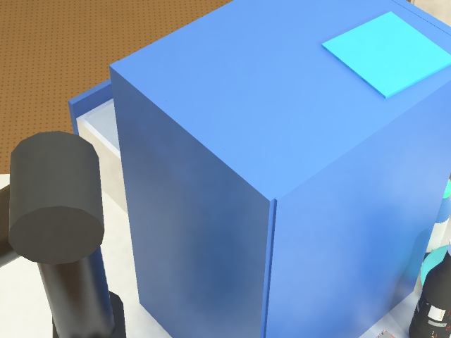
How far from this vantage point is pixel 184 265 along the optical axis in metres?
1.057

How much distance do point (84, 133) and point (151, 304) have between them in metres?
0.283

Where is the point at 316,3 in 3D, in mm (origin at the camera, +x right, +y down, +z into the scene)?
(111, -202, 1006)

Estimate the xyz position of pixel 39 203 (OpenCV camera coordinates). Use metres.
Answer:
(-0.185, 0.035, 0.817)

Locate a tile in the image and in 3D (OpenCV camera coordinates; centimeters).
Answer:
[387,54], at (18.5, -13.1, 93.7)

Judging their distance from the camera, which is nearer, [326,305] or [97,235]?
[97,235]

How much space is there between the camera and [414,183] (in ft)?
3.369

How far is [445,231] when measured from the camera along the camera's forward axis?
1388 millimetres

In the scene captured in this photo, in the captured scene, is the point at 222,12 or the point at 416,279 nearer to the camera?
the point at 222,12

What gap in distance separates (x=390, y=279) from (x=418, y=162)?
0.257 m

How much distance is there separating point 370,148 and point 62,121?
2.051 metres

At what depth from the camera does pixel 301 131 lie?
0.858m

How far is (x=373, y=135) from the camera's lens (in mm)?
860

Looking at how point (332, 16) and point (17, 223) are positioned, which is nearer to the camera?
point (17, 223)

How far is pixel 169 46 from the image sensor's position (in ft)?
3.114

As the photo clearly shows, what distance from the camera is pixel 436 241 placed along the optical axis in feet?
4.335

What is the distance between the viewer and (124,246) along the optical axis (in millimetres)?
1362

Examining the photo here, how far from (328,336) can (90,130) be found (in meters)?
0.438
